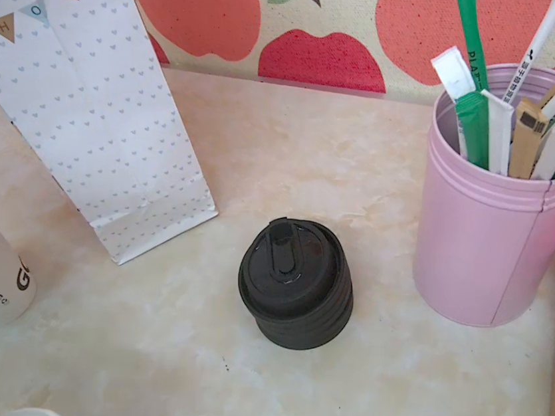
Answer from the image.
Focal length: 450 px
From the look of it, the top lid is 35.2 cm from the camera.
From the look of it, the pink tumbler is 28.2 cm from the camera.
The width across the top lid works out to 7.8 cm.
The top lid at (289, 260) lies at a distance from the pink tumbler at (493, 222) of about 15.1 cm.
